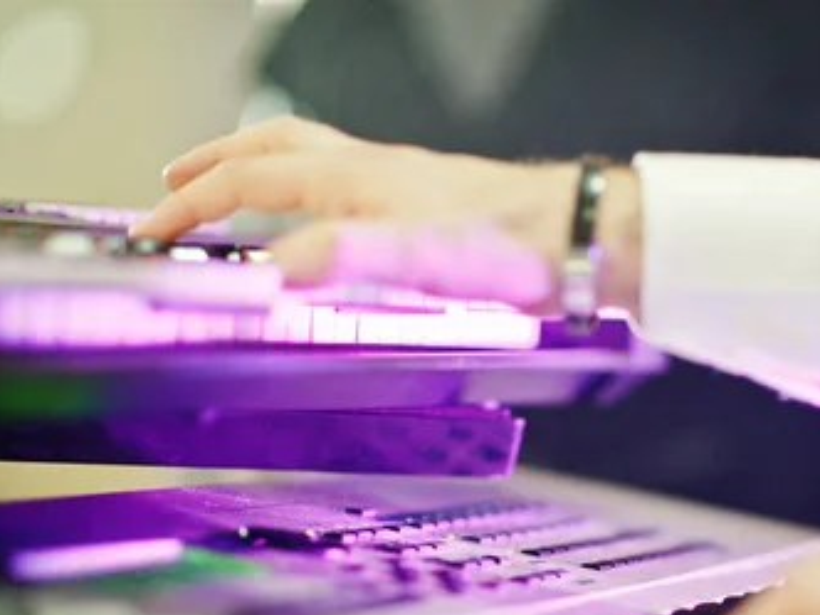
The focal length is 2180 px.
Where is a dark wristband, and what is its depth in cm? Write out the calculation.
Pixel: (584, 253)
Edges: (576, 332), (591, 159)
Size in the image = sqrt((591 - 576)**2 + (332 - 159)**2) = 174 px
Physical size ~ 6.6 cm
Distance from the camera = focal length * physical size / size in the image = 2180 * 6.6 / 174 = 82.7 cm
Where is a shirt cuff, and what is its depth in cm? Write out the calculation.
Pixel: (742, 263)
Edges: (697, 156), (789, 384)
Size in the image = sqrt((789 - 697)**2 + (384 - 156)**2) = 246 px
Physical size ~ 9.5 cm
Distance from the camera = focal length * physical size / size in the image = 2180 * 9.5 / 246 = 84.2 cm
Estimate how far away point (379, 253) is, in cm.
78.7
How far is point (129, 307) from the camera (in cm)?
72.1
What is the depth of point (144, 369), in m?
0.74
